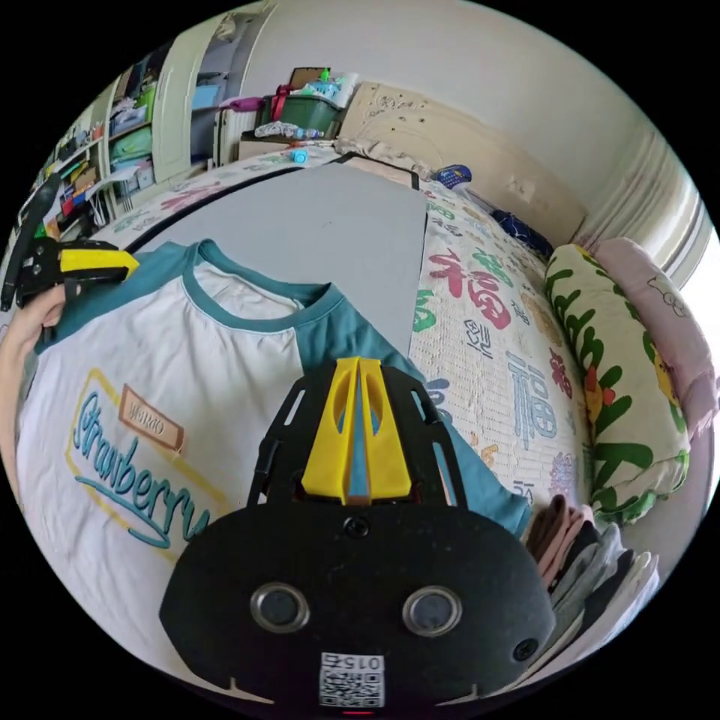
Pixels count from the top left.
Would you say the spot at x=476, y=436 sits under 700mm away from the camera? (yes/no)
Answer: Yes
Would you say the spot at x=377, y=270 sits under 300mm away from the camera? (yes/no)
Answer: No
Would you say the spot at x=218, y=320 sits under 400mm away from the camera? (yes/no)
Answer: Yes
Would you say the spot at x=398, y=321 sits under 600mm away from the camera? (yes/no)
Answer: Yes
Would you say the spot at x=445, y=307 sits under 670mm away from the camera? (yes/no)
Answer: Yes
